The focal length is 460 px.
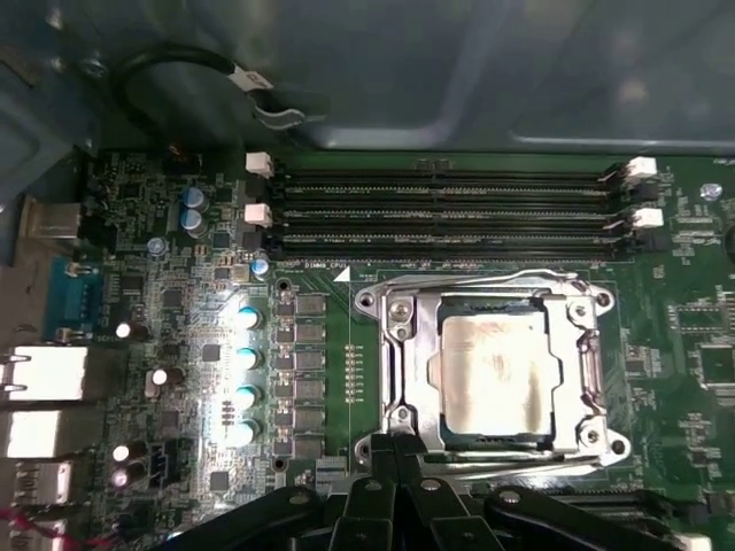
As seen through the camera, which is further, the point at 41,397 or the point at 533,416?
the point at 533,416

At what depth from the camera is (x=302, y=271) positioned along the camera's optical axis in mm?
179

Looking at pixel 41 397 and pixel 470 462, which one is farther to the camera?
pixel 470 462

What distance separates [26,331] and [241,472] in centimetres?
8.8

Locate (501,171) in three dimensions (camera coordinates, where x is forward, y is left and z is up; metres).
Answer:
(0.187, -0.056, 0.045)

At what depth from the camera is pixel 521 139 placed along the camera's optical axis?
0.18 metres

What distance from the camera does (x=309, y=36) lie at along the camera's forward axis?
0.13 m

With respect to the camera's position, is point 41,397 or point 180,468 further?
point 180,468

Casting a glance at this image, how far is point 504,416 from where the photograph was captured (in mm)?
164

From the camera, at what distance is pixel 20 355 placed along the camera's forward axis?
0.14 m

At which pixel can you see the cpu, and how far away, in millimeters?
(496, 380), 166 millimeters

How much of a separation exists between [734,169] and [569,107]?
92 millimetres

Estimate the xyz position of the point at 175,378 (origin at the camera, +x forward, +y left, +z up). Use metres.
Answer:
(0.164, 0.069, -0.035)

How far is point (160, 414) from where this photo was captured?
6.58 inches

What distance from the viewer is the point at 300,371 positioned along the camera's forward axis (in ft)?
0.55

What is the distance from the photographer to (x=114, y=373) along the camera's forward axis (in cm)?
16.3

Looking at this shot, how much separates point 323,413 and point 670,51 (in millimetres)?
161

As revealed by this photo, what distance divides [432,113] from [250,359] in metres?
0.11
